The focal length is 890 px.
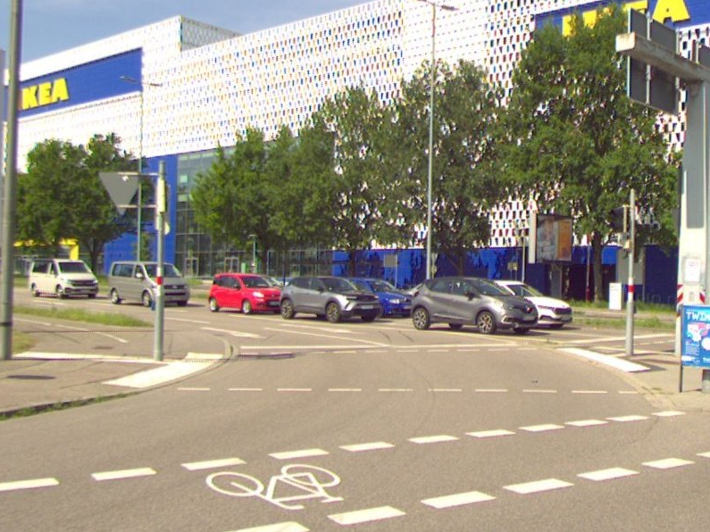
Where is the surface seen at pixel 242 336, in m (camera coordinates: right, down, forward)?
(-2.79, 1.73, 22.64)

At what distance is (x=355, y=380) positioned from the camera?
534 inches

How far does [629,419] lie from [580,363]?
6732mm

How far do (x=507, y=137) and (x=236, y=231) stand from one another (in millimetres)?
26547

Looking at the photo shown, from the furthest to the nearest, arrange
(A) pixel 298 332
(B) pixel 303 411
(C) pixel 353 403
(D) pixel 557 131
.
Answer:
(D) pixel 557 131 > (A) pixel 298 332 > (C) pixel 353 403 > (B) pixel 303 411

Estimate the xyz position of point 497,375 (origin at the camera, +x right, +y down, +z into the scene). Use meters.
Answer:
(2.36, 1.73, 14.40)

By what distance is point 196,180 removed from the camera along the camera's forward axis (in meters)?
81.5

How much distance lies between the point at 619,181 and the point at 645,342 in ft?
104

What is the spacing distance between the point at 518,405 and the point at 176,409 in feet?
13.5

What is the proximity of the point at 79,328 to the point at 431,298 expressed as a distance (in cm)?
991

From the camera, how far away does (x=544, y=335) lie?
24104mm

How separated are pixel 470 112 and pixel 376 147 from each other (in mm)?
10789

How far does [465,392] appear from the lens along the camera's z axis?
479 inches

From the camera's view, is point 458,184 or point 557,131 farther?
point 458,184

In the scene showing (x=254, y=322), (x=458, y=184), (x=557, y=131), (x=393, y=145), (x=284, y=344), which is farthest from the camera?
(x=393, y=145)

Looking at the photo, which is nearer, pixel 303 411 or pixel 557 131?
pixel 303 411

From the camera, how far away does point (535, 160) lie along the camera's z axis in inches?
2277

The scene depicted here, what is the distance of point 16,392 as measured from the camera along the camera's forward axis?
36.8 feet

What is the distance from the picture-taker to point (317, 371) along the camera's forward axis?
14.9 m

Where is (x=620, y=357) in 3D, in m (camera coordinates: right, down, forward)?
(5.35, 1.77, 17.42)

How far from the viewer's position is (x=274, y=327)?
26.8 meters

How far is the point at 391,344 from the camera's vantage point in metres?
20.6

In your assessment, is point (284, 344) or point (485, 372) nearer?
point (485, 372)
